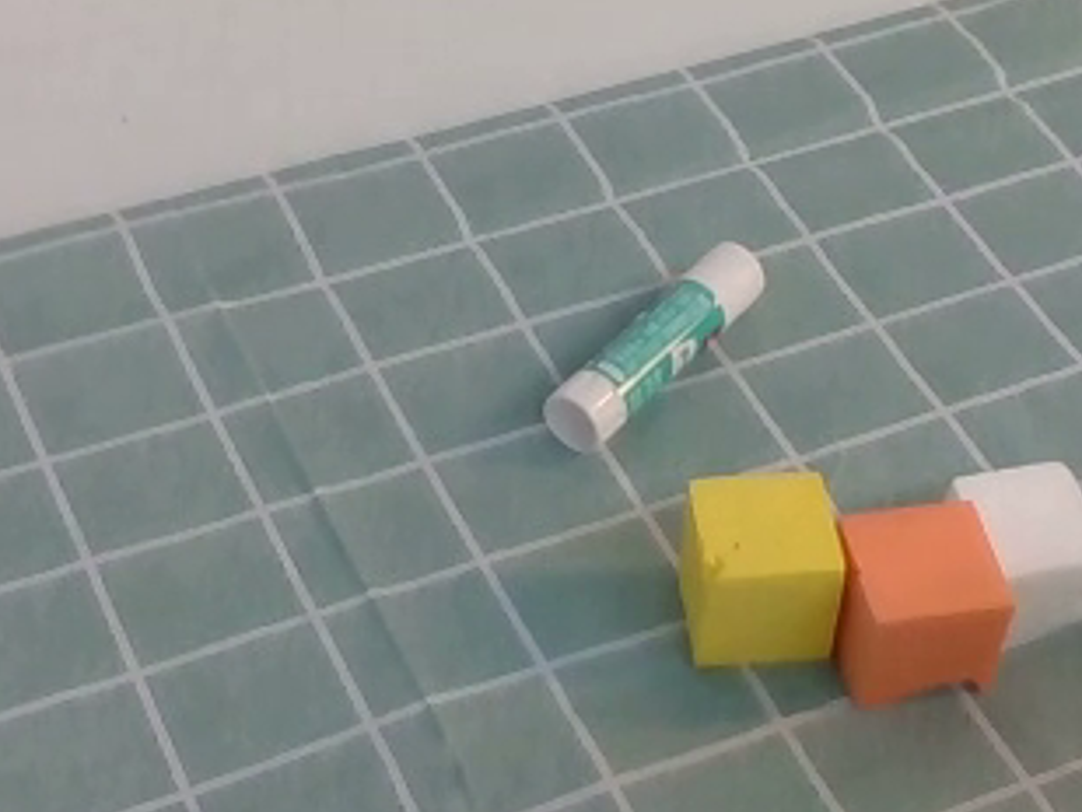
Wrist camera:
To get the cube at (1048, 537) more centred, should the arm rotate the camera a bit right?
=> Yes.
Does a leftward nudge carry the orange block at (929, 600) toward the centre or away from the centre of the image?
=> Toward the centre.
